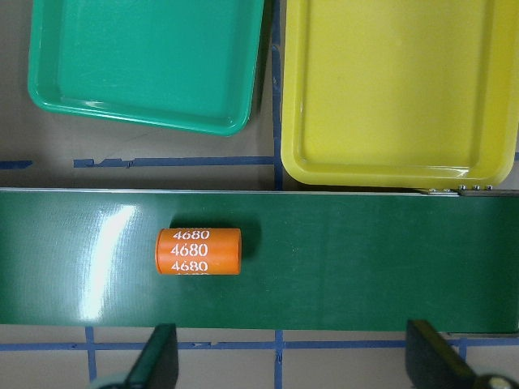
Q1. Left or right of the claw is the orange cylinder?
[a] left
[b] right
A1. a

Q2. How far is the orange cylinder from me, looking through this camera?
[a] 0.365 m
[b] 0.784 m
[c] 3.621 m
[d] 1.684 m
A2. a

